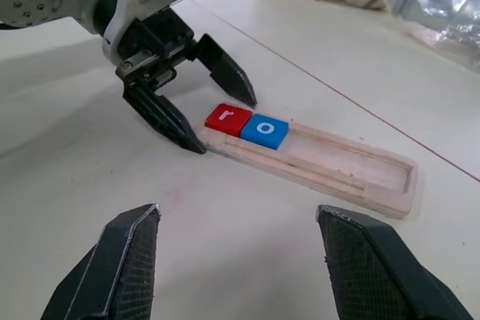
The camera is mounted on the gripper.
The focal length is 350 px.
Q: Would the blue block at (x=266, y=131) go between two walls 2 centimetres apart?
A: no
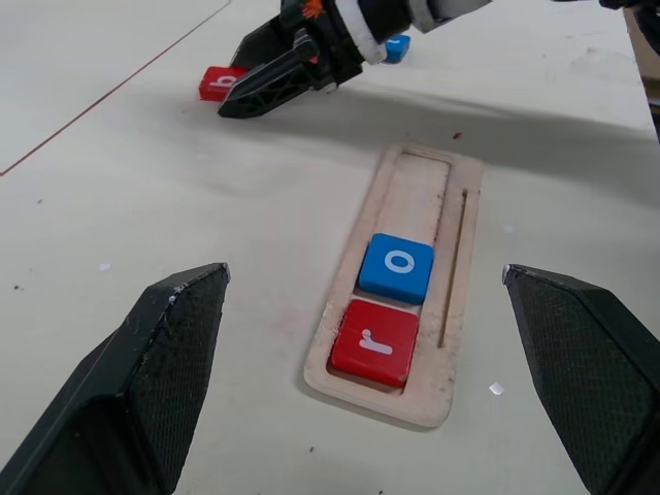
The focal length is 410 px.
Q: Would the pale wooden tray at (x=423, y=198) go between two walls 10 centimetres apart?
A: yes
